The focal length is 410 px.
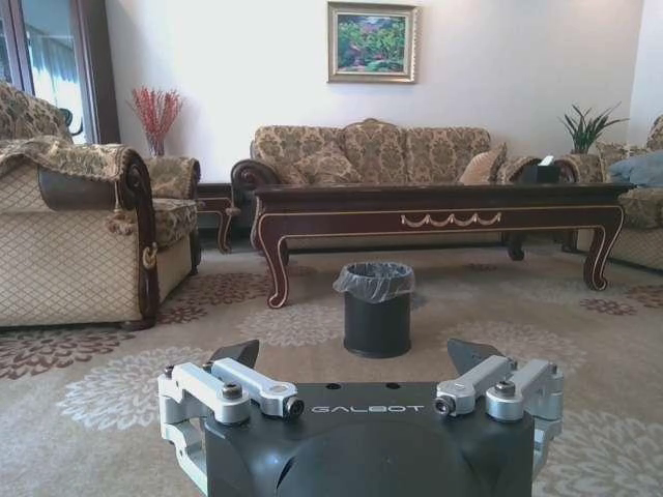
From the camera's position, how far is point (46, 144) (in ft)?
4.060

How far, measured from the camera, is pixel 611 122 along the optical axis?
3.716 metres

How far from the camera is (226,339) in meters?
1.429

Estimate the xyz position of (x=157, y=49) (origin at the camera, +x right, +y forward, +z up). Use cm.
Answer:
(-145.2, 334.4, 170.2)

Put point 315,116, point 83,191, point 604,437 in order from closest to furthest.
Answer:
point 604,437, point 83,191, point 315,116

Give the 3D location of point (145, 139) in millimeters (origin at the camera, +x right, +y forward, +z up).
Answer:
(-1612, 3478, 992)

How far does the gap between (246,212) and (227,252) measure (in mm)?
533

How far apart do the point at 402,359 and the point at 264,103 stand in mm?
2925

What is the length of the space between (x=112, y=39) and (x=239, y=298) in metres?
2.763

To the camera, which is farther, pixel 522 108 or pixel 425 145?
pixel 522 108

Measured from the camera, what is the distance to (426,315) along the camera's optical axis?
1640mm

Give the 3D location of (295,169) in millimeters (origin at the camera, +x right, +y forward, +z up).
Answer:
(-281, 3036, 636)

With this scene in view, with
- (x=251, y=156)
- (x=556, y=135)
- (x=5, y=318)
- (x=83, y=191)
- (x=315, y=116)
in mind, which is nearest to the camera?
(x=83, y=191)

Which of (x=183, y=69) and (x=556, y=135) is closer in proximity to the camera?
(x=183, y=69)

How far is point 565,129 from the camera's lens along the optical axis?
12.769 feet

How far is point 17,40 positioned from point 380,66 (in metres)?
2.749

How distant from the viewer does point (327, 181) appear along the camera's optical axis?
291.0cm

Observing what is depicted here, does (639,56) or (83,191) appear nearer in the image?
(83,191)

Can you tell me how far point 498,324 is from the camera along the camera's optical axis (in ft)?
5.007

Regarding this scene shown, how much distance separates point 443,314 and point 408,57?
278.6cm

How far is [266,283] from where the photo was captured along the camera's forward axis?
2.158 metres

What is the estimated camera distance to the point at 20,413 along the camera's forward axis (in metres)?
0.986

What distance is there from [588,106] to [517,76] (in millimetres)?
791
